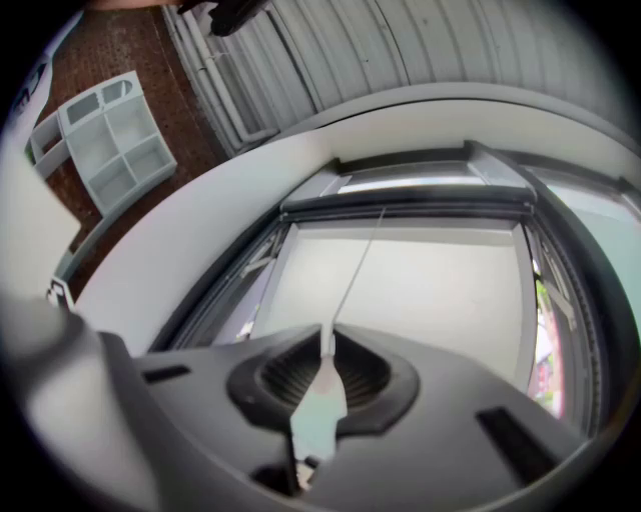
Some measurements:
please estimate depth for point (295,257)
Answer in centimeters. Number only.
60.7
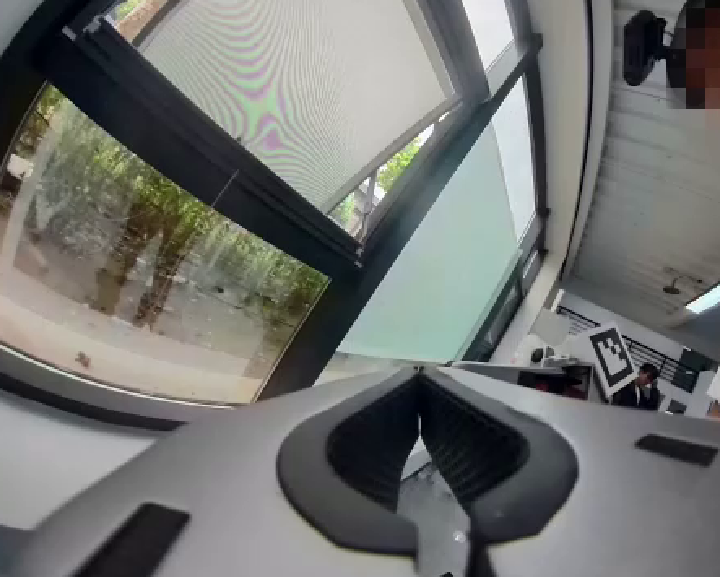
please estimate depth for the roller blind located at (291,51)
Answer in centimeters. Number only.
51.0
